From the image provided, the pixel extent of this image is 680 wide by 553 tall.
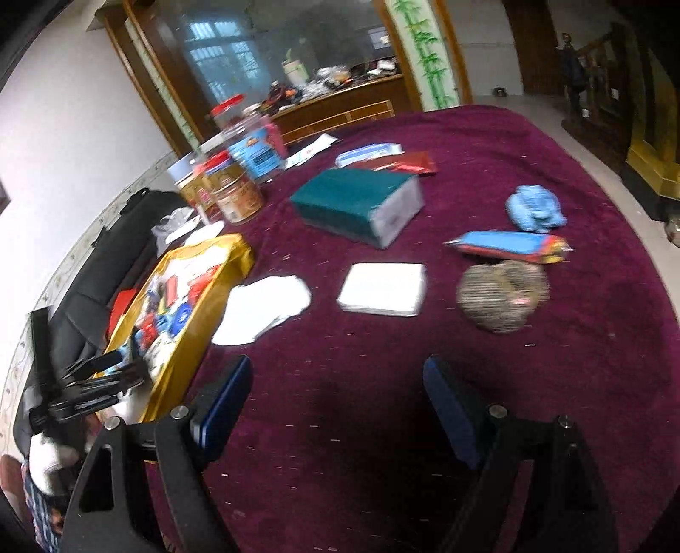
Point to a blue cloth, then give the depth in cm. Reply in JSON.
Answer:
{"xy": [535, 209], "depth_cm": 19.7}

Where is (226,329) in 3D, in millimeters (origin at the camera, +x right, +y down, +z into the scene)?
(-123, 47, 266)

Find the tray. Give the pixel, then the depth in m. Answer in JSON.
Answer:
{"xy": [183, 357], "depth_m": 0.240}

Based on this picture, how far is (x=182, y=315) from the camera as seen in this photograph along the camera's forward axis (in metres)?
0.293

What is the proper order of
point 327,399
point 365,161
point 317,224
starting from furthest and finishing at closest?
point 365,161 → point 317,224 → point 327,399

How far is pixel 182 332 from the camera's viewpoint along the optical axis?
24.4 centimetres

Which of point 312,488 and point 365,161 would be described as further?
point 365,161

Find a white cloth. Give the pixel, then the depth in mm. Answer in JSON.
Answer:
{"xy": [264, 306], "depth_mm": 260}

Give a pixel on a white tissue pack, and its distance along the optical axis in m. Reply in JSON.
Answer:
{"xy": [382, 289], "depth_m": 0.224}

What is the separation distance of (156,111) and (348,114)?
1299 millimetres

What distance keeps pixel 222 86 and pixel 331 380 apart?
180.4 centimetres

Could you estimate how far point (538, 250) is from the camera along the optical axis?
0.464 feet

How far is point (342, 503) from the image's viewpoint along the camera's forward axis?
0.430ft

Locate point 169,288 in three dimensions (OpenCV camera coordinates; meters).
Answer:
(-0.284, 0.004, 0.373)

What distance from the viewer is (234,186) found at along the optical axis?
1.377 ft

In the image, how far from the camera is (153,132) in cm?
127.1

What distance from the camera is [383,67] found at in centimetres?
86.5

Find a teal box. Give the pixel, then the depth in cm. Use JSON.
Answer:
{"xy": [357, 204], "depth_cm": 26.2}

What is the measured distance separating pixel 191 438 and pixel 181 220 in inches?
53.41

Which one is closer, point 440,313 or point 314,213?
point 440,313

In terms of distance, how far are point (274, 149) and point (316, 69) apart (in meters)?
0.912

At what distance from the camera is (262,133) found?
0.509 m

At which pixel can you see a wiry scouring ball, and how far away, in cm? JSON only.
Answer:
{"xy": [502, 295], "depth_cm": 15.4}
